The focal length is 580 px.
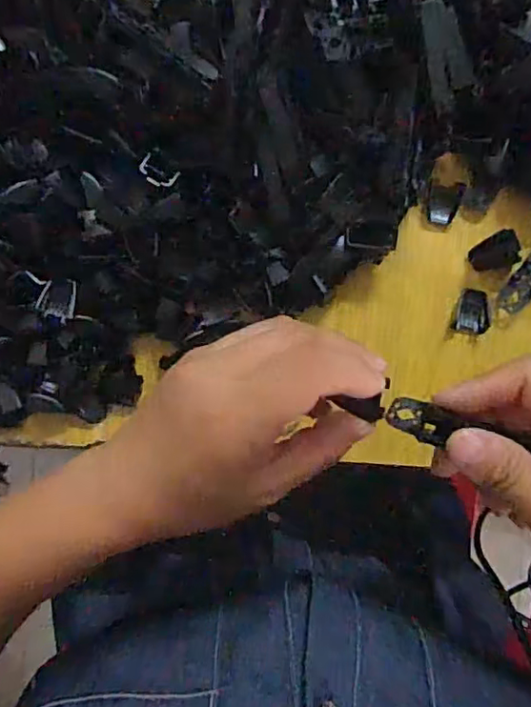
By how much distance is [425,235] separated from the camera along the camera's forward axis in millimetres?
325

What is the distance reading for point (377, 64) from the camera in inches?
11.67

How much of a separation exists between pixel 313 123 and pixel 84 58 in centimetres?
11.9

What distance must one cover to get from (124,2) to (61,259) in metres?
0.131

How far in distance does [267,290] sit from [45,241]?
118 mm

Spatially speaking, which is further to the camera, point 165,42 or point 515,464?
point 165,42

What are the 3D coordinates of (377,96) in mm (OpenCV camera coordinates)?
(55, -127, 297)

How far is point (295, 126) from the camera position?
299 millimetres

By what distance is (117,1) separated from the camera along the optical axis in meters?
0.296

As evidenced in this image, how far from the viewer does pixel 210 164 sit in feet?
0.999

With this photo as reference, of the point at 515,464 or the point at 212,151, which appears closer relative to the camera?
the point at 515,464

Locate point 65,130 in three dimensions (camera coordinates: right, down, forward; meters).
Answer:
(-0.101, -0.113, 0.296)

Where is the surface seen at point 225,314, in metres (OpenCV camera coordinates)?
(-0.022, -0.021, 0.317)

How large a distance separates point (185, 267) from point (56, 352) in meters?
0.084

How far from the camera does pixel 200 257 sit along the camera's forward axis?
31.3cm

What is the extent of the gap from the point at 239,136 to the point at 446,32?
0.365 feet

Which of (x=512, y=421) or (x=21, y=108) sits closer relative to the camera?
(x=512, y=421)

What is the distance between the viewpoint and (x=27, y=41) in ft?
0.974

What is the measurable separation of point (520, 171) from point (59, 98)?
0.239 meters

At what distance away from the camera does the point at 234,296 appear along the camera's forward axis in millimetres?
315

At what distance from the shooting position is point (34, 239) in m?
0.300
